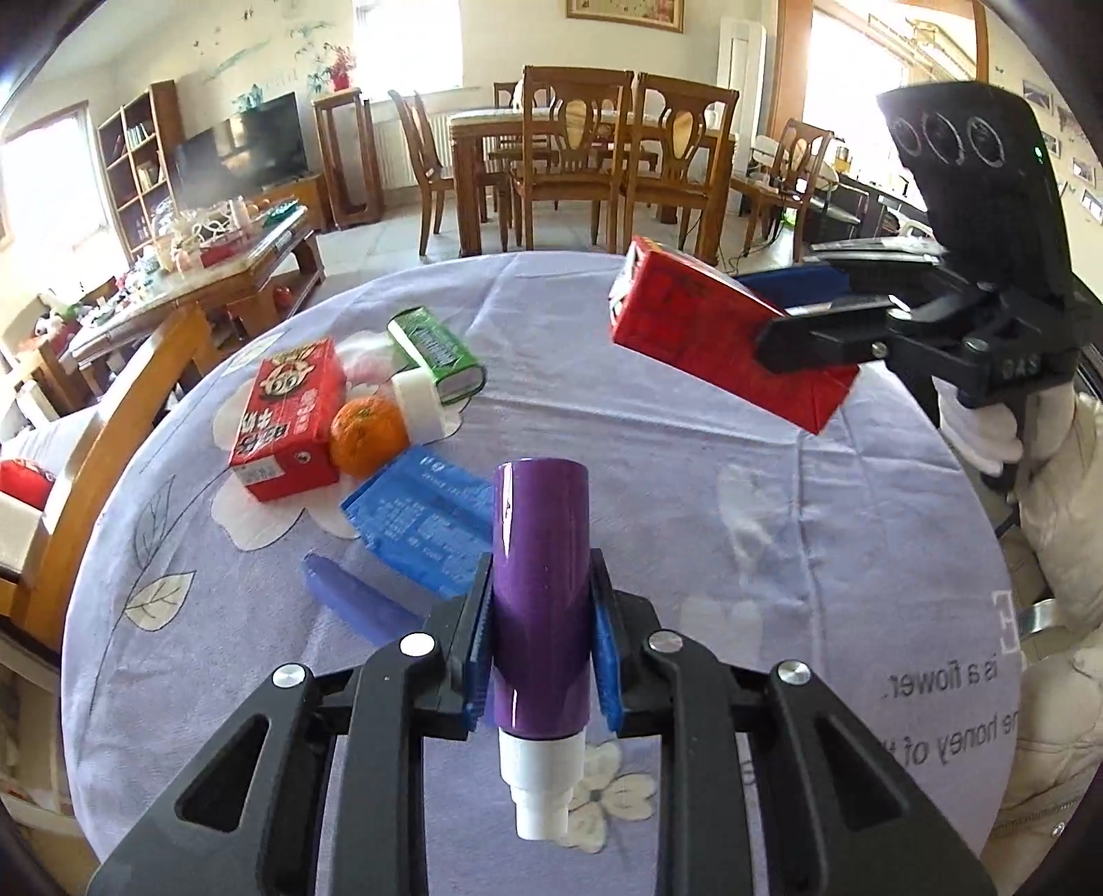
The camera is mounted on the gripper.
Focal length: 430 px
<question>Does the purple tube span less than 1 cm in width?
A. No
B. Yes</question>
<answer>A. No</answer>
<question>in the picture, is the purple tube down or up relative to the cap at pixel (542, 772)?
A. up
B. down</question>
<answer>A. up</answer>
